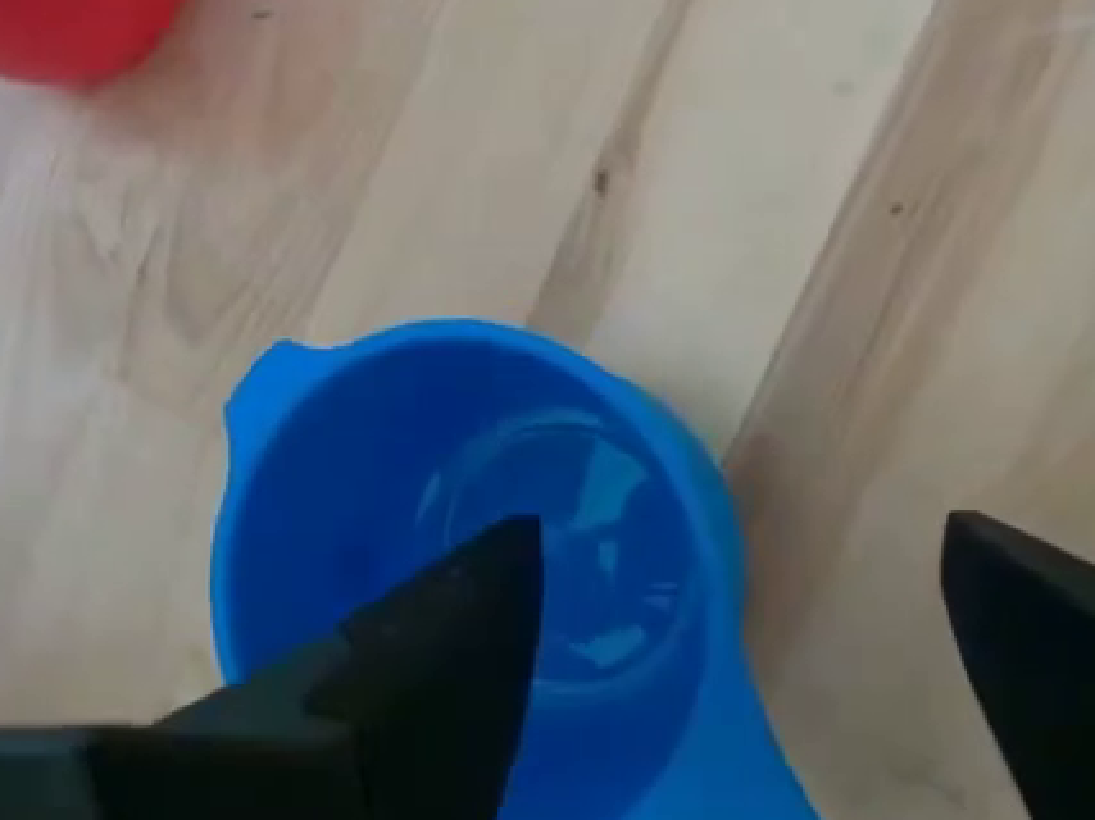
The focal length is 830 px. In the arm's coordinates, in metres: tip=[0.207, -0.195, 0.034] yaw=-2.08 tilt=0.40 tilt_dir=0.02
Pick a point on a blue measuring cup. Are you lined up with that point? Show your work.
Blue measuring cup: at (611, 562)
Going straight down, the gripper lands at: (773, 520)
Offset right in the picture ~ -0.028 m
Offset up in the picture ~ -0.008 m
Picture right, in the arm's axes = (cos(yaw), sin(yaw)) = (cos(-2.08), sin(-2.08)) = (-0.487, -0.873)
Picture up, in the arm's axes = (-sin(yaw), cos(yaw)) = (0.873, -0.487)
Move = offset right * picture right + offset up * picture up = -0.028 * (-0.487, -0.873) + (-0.008) * (0.873, -0.487) = (0.007, 0.028) m
Goal = tip + move = (0.207, -0.195) + (0.007, 0.028) = (0.214, -0.167) m
Length of the move = sqrt(0.007**2 + 0.028**2) = 0.029 m
Lined up (within 0.02 m)? 0.029 >= 0.02, so no
